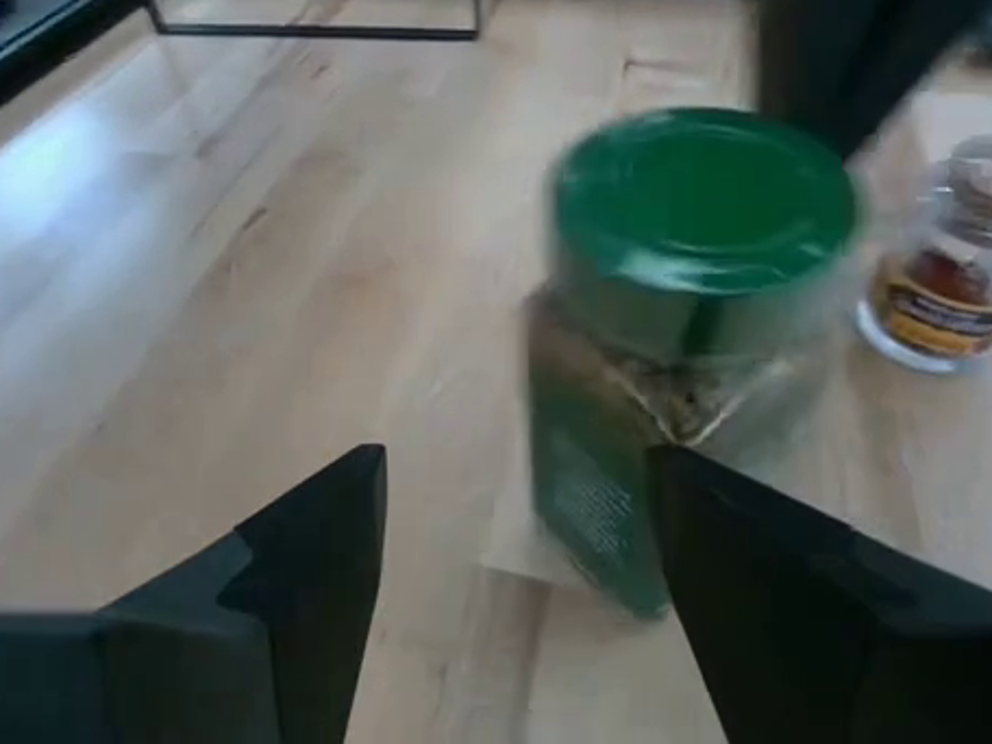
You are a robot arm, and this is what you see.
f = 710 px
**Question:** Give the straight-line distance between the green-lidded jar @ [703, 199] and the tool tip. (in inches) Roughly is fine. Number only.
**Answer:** 2

